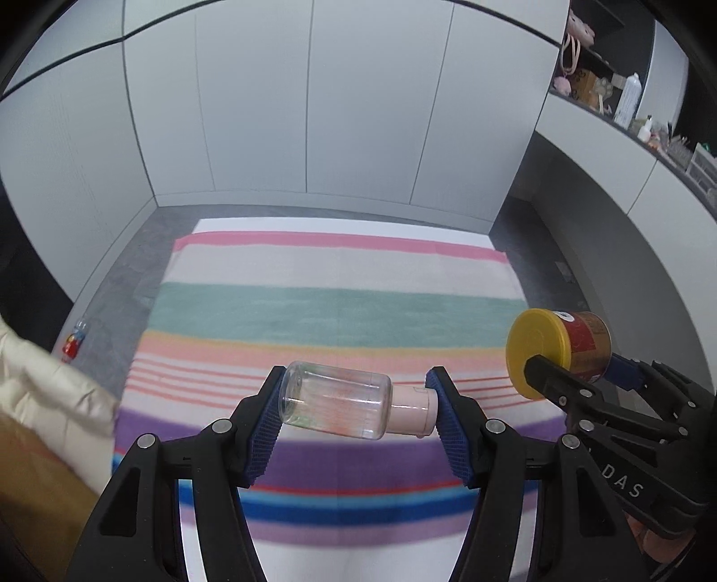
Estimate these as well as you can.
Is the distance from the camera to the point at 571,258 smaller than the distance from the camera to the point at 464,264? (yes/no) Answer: no
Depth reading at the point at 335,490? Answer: 8.5 inches
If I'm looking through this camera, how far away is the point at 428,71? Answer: 27.3 inches
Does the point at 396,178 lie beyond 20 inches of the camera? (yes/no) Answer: yes
